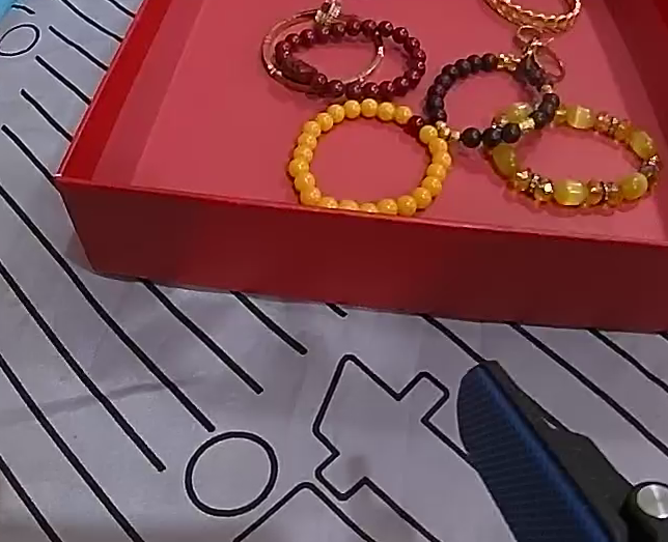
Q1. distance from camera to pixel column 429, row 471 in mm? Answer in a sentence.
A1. In camera coordinates, pixel column 429, row 471 has a depth of 181 mm.

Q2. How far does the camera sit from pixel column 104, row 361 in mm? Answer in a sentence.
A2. Pixel column 104, row 361 appears at a camera distance of 191 mm.

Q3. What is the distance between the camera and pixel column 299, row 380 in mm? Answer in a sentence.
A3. Relative to the camera, pixel column 299, row 380 sits at a depth of 194 mm.

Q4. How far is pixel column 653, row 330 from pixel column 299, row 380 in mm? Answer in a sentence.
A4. In the real scene, pixel column 653, row 330 and pixel column 299, row 380 are separated by 126 mm, point to point.

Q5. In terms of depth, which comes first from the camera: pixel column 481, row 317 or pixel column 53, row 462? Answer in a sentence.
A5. Checking pixel column 481, row 317 against pixel column 53, row 462, the one with less depth is pixel column 53, row 462.

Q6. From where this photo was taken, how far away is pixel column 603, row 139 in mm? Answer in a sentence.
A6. The camera's distance to pixel column 603, row 139 comes out to 262 mm.

